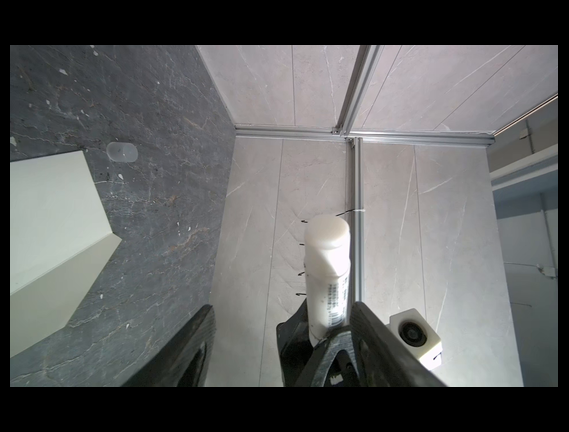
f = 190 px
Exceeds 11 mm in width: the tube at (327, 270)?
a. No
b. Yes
b. Yes

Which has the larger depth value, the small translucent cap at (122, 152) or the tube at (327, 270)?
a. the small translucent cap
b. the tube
a. the small translucent cap

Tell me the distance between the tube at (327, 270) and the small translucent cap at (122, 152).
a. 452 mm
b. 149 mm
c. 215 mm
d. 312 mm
d. 312 mm

